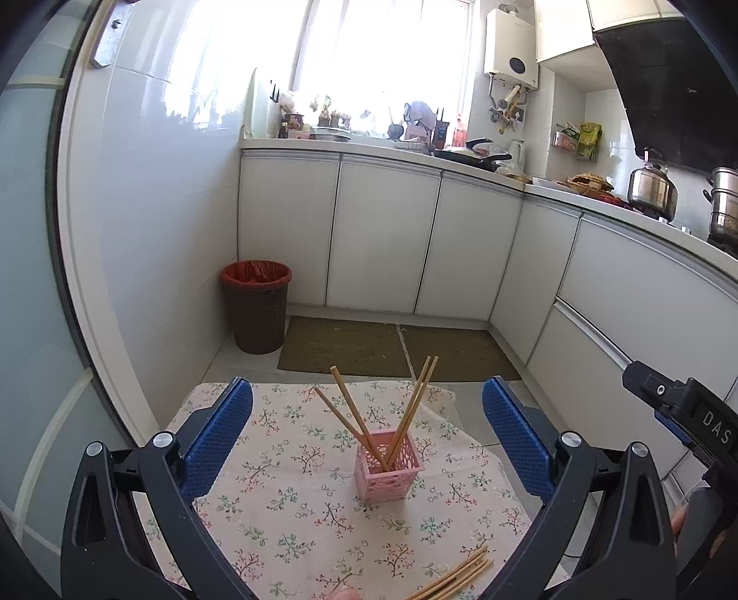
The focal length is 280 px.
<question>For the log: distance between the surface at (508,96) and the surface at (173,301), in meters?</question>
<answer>1.930 meters.</answer>
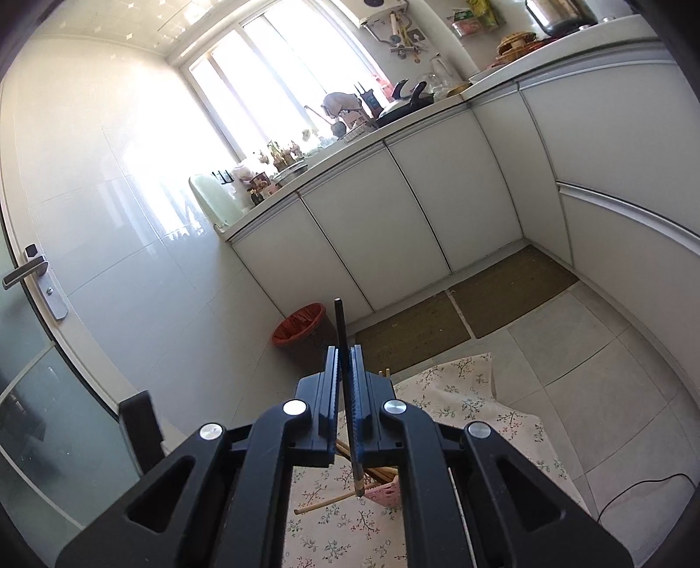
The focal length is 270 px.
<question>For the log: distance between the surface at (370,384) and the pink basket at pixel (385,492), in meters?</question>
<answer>0.330 meters.</answer>
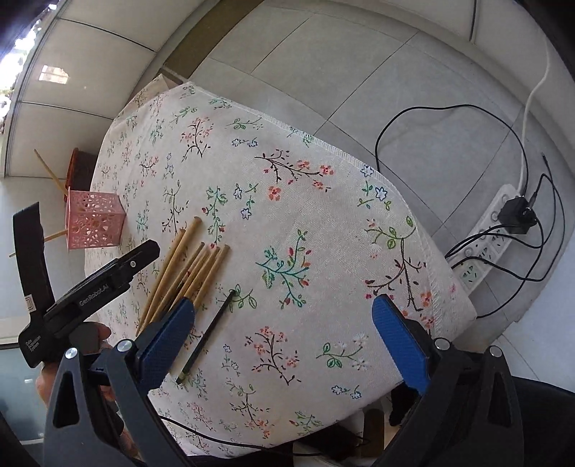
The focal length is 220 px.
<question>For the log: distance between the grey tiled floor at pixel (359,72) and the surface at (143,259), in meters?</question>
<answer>0.509 meters.</answer>
